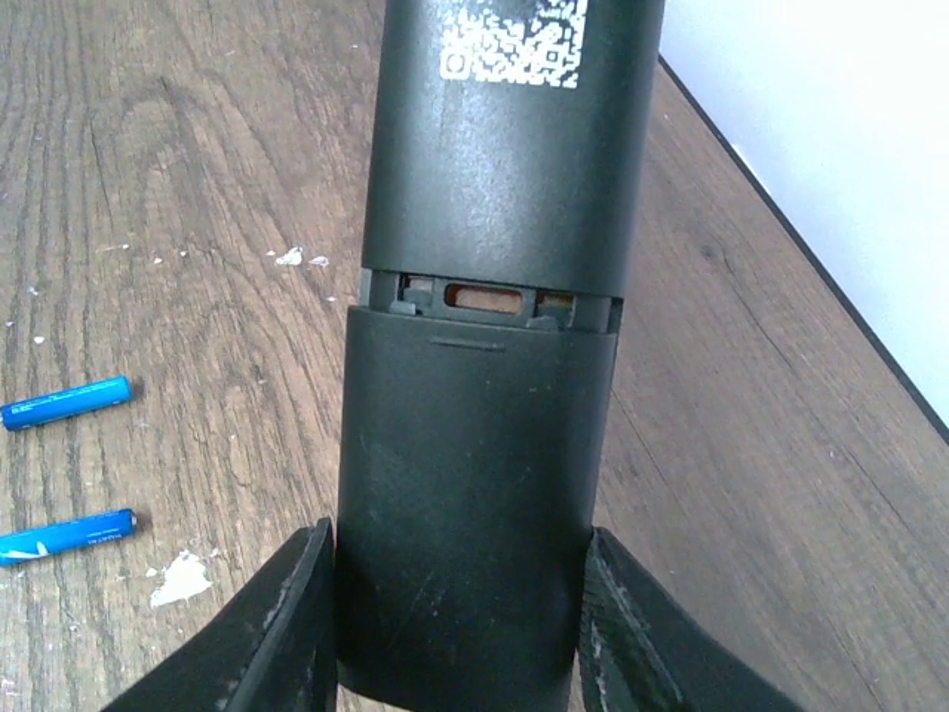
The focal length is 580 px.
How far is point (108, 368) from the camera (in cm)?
24.6
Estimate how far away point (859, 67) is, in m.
0.421
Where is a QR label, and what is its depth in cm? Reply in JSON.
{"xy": [536, 51], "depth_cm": 7.4}
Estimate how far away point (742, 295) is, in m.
0.392
